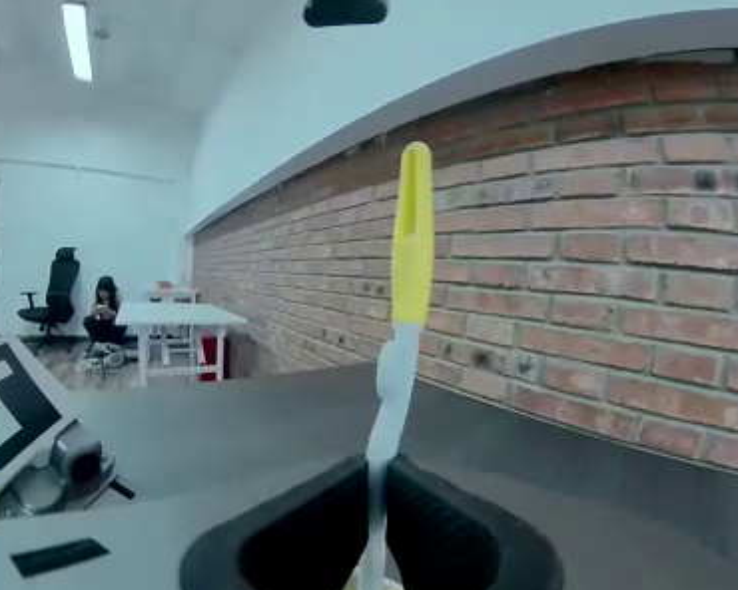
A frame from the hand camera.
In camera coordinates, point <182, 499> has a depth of 23.9 centimetres.
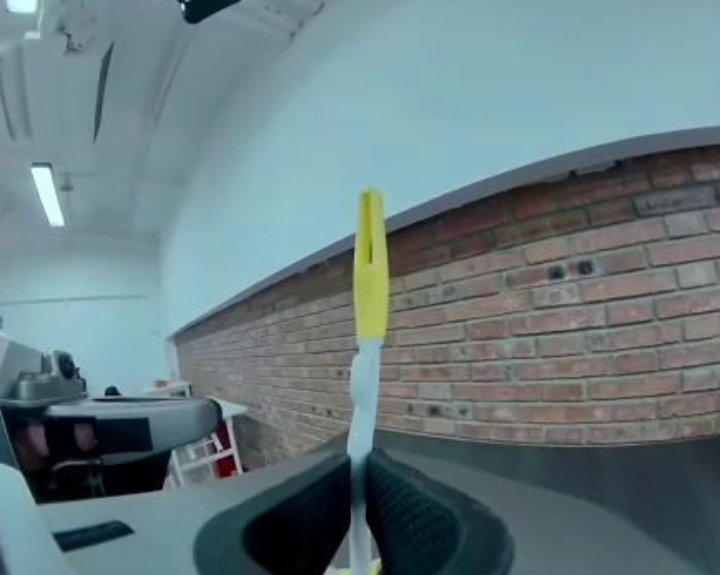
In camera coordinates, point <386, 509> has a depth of 7.4 centimetres.
